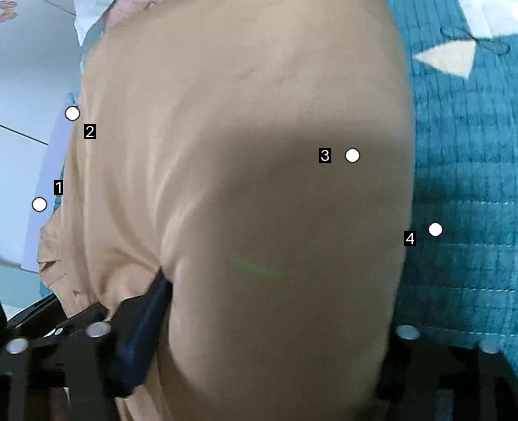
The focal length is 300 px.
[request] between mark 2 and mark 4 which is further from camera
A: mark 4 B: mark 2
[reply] B
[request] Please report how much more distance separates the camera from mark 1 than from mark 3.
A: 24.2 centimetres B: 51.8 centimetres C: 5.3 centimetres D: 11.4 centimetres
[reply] B
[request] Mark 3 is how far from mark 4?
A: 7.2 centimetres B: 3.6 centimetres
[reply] A
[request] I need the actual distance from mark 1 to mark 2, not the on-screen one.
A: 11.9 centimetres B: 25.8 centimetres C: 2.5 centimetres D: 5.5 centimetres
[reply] B
